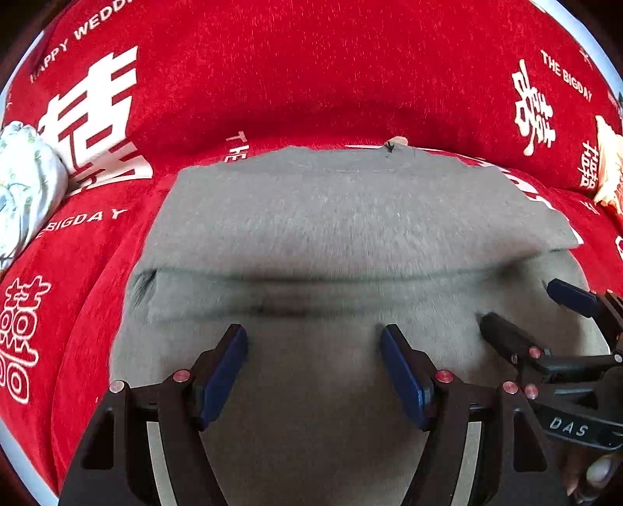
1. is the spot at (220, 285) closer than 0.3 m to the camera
yes
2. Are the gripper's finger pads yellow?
No, they are dark blue.
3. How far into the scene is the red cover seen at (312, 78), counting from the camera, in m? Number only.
0.244
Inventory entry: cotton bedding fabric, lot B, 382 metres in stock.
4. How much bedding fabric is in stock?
382 metres
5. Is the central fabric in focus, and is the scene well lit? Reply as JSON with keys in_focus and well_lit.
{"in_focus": true, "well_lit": true}
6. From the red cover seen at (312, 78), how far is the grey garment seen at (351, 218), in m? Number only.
0.222
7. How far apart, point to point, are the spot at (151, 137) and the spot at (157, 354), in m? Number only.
0.351
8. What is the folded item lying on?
It is lying on a red fabric cover printed with white characters and lettering.
